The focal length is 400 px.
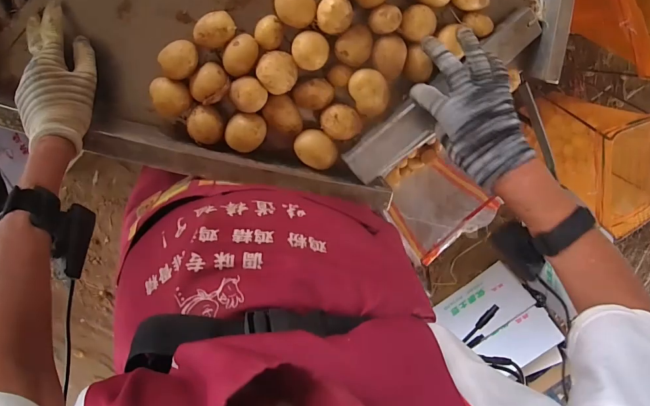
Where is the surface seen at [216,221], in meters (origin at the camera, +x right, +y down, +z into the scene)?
(-0.083, 0.016, 0.302)

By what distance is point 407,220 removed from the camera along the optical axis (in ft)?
2.506

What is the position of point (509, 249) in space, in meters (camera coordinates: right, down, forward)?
(0.191, 0.054, 0.391)

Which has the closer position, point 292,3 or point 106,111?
point 292,3

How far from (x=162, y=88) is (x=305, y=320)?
27.3cm

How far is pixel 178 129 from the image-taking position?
0.437m

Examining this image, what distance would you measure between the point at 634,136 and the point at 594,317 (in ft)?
2.604

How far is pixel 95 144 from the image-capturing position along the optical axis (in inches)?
15.34

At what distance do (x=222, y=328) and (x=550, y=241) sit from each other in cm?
30.1

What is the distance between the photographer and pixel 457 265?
57.27 inches

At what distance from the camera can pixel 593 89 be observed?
1184mm

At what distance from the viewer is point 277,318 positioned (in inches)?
10.30

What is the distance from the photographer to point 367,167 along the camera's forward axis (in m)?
0.434

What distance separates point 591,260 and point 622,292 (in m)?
0.048

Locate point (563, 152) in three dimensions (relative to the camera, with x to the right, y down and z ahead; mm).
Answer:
(717, -134, 1061)

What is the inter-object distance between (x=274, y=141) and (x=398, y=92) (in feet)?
0.524

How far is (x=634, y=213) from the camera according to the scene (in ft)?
2.612

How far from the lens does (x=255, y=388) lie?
0.196 meters

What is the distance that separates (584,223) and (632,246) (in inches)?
66.72
